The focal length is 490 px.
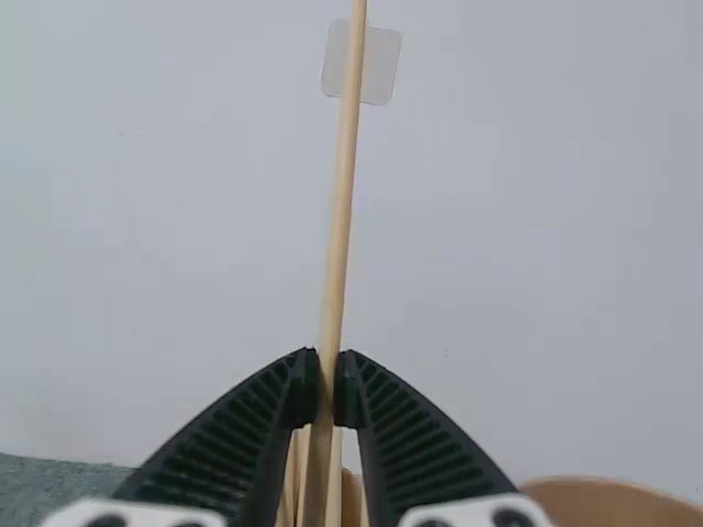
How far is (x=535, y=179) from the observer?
0.398 metres

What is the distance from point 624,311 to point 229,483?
412 mm

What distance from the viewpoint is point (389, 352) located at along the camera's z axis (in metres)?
0.427

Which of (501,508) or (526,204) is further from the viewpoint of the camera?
(526,204)

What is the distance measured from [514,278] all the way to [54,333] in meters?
0.397

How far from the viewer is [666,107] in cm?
38.4

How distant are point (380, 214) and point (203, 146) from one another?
153mm

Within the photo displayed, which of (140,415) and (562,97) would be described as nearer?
(562,97)

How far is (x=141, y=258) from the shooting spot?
1.374 ft

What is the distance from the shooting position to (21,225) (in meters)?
0.416

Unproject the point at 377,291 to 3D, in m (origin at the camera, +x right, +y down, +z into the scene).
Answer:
(0.013, 0.023, 0.418)

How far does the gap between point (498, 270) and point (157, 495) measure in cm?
36.7

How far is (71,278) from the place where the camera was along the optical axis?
0.423 m

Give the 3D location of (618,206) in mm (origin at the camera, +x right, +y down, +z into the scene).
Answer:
(207, -46, 401)

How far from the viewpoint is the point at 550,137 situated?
1.284 ft

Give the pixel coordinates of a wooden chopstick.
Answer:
(342, 210)

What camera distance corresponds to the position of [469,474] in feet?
0.277
